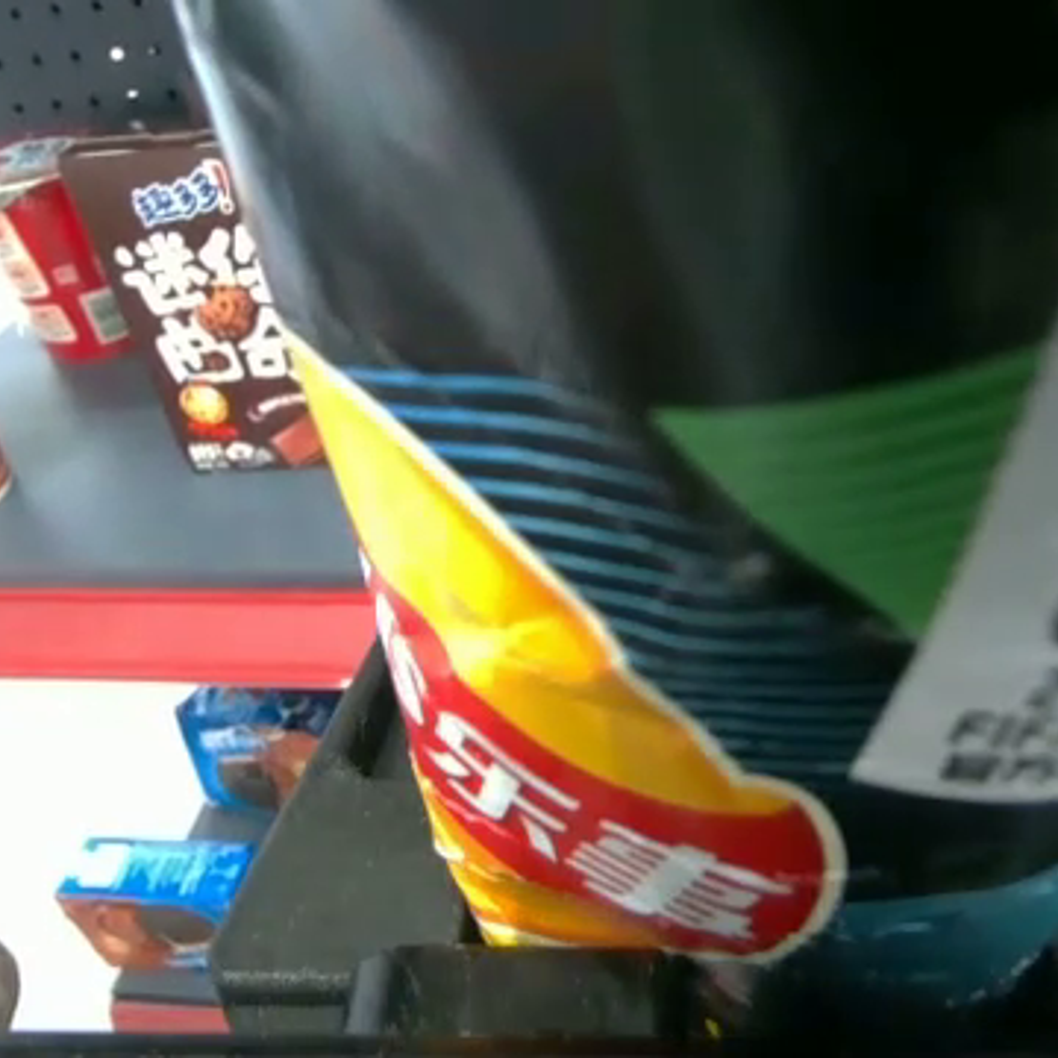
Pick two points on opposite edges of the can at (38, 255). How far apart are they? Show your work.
Actual size ≈ 11.5 cm
Opposite edges: (7, 146), (69, 360)
Apparent size = √((69 - 7)² + (360 - 146)²) = 223 px
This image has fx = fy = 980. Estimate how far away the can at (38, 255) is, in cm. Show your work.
Distance = focal length · actual size / apparent size = 980 · 11.5 / 223 = 50.5 cm
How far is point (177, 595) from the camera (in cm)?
38.0
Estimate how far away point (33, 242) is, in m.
0.484
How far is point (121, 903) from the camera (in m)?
0.625
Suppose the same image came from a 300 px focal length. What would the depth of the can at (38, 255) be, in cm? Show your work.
Distance = focal length · actual size / apparent size = 300 · 11.5 / 223 = 15.5 cm
